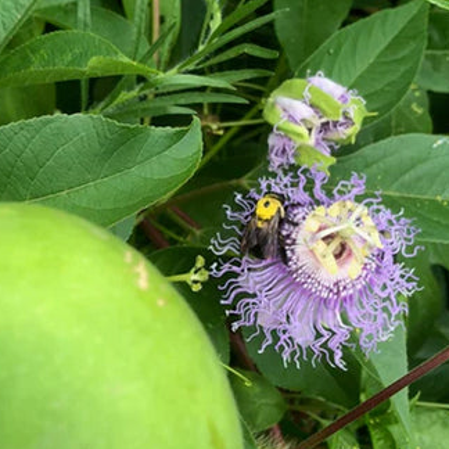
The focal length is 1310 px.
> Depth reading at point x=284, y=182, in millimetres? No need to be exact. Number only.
344
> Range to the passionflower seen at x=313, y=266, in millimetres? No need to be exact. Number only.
344
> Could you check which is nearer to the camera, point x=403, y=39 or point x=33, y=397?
point x=33, y=397
